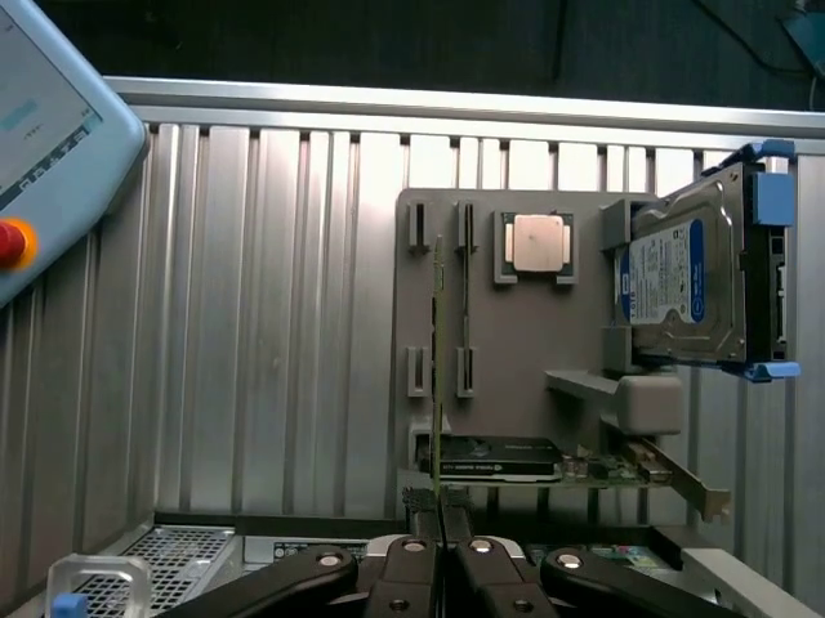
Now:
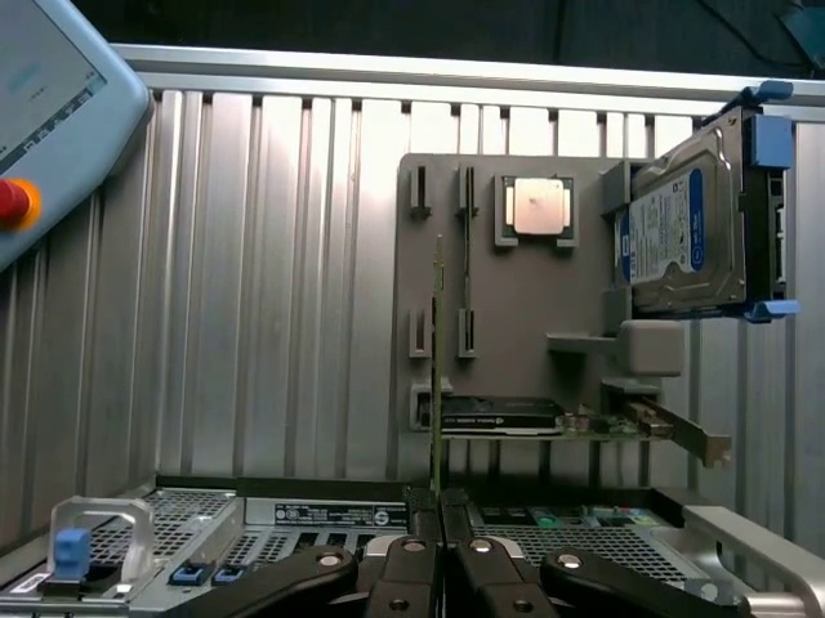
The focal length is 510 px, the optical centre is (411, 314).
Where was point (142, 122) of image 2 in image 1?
[138, 160]
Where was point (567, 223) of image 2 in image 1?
[567, 260]
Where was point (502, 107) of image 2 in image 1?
[501, 140]
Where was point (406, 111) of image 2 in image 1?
[405, 143]
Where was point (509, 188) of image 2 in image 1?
[509, 225]
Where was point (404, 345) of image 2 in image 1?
[402, 384]
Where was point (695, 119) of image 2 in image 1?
[696, 153]
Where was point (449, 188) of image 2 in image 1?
[448, 225]
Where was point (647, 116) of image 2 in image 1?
[648, 149]
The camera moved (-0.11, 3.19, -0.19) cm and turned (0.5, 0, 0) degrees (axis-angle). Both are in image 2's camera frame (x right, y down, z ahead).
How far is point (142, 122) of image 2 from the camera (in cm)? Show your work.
Same point in image 1: (138, 160)
Lens distortion: small
Corrected for the turn = (138, 160) rotated by (-0.5, 0, 0) degrees = (139, 165)
Disparity in y = 165 - 122 = 43 px
Pixels from centre = 165 - 314 = -149 px
Depth = (focal length × move down - pixels from centre × move ahead) / disparity = (510 × 3.19 - (-149) × (-0.19)) / 43 = (1626.9 - 28.31) / 43 = 1598.59 / 43 = 37.2 cm
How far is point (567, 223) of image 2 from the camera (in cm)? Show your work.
Same point in image 1: (567, 260)
Lens distortion: small
Corrected for the turn = (567, 260) rotated by (-0.5, 0, 0) degrees = (567, 264)
Disparity in y = 264 - 223 = 41 px
Pixels from centre = 264 - 314 = -50 px
Depth = (focal length × move down - pixels from centre × move ahead) / disparity = (510 × 3.19 - (-50) × (-0.19)) / 41 = (1626.9 - 9.5) / 41 = 1617.4 / 41 = 39.4 cm
